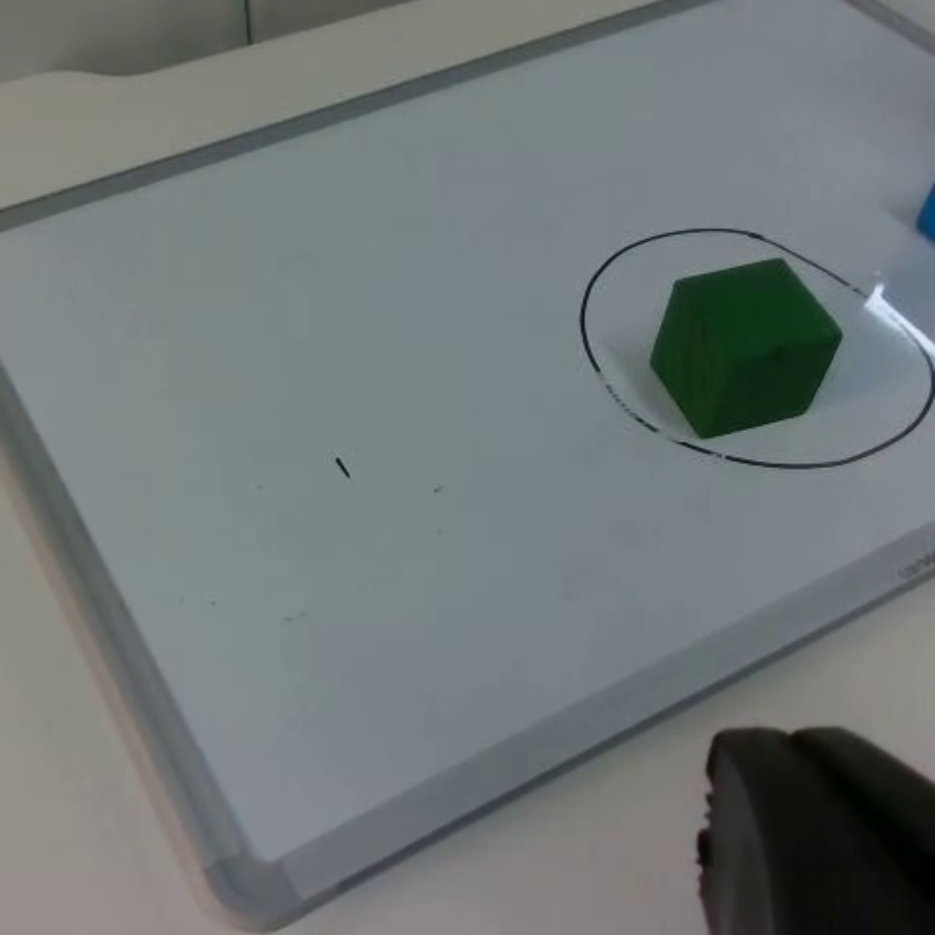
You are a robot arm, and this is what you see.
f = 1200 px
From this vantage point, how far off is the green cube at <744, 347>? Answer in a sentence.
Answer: From the viewpoint of this photo, the green cube at <744, 347> is 482mm away.
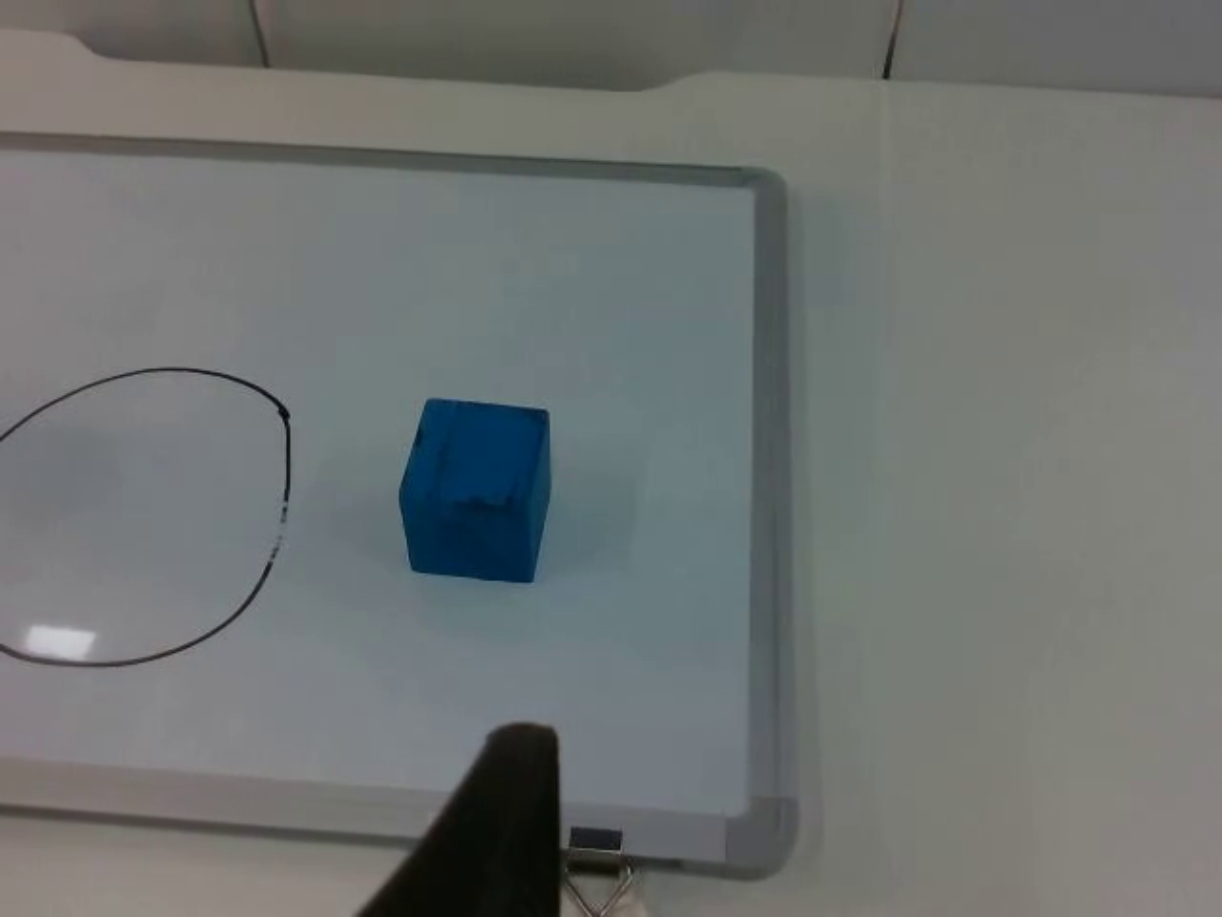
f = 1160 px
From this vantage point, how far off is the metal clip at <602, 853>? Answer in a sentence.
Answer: From the viewpoint of this photo, the metal clip at <602, 853> is 384mm away.
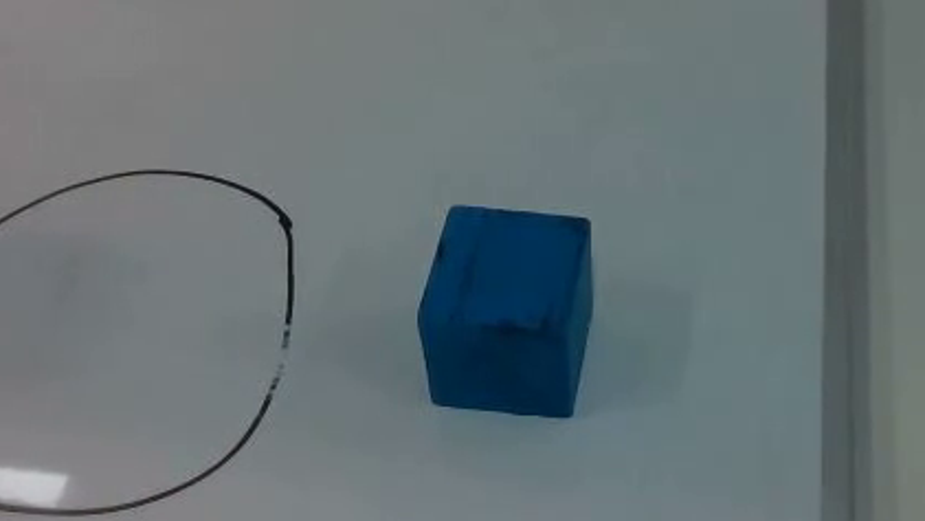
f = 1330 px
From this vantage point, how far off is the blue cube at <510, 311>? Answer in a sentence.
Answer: From the viewpoint of this photo, the blue cube at <510, 311> is 425mm away.
